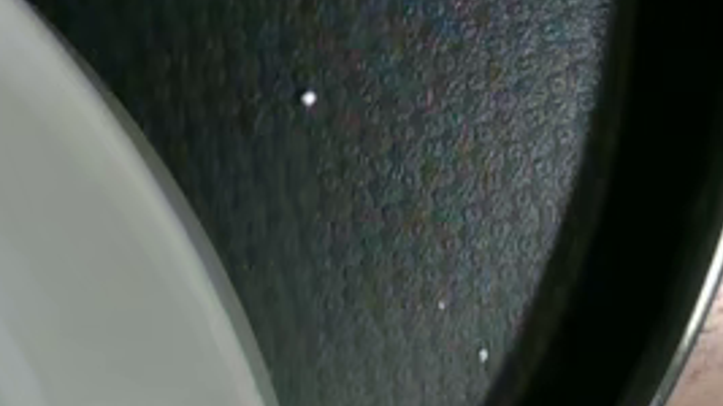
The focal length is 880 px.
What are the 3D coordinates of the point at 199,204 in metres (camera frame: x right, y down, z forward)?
(-0.028, 0.000, 0.150)

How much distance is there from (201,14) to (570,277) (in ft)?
0.267

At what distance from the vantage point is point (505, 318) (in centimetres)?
16.7

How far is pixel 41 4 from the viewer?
0.136m

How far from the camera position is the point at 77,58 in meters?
0.139

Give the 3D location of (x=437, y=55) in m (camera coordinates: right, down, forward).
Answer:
(0.012, -0.024, 0.150)

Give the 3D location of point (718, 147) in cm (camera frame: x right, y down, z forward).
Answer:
(5.9, -0.9, 14.8)

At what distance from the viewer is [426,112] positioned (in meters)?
0.153

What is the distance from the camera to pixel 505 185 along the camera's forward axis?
0.159m

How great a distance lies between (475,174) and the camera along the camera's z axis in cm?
15.8

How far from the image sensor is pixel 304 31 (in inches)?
5.71

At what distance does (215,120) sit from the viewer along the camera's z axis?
0.480ft

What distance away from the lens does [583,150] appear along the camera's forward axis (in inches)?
6.29

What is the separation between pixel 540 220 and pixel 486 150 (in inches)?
0.68

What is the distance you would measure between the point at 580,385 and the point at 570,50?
0.199 feet

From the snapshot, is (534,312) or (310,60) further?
(534,312)

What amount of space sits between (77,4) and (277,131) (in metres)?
0.037

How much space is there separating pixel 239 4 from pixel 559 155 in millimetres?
62
